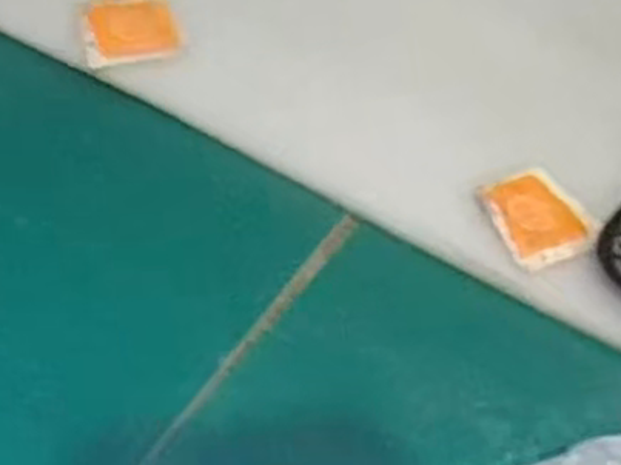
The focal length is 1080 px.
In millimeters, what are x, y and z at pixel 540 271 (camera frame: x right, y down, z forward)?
(95, 17, 463)

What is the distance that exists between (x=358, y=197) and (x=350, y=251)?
0.030 meters

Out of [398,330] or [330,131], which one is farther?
[330,131]

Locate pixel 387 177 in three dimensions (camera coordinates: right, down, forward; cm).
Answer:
(3.4, -2.4, 49.0)

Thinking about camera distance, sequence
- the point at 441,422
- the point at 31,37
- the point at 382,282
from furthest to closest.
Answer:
the point at 31,37 > the point at 382,282 > the point at 441,422

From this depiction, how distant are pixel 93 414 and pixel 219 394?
49 millimetres

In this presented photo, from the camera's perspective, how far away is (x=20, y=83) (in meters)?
0.492

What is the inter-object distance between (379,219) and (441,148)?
4.8 cm

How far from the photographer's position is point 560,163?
1.664 ft

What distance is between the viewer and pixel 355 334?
0.438 metres

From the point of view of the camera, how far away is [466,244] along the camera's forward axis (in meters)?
0.472

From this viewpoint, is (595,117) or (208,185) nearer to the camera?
(208,185)

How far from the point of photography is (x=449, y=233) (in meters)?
0.475

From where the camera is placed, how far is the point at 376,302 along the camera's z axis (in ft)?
1.480

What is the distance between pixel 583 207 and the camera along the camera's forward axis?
1.625 feet

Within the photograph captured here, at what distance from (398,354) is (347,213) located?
74 mm

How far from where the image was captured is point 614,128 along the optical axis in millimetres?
526

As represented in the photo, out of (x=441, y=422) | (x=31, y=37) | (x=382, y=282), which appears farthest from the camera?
(x=31, y=37)

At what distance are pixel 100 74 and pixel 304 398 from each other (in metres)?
0.188

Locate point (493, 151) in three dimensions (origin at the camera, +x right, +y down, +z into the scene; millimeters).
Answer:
(82, -36, 504)

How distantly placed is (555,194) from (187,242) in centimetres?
16.5

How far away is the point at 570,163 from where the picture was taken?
20.00 inches

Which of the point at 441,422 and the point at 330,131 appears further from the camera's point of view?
the point at 330,131
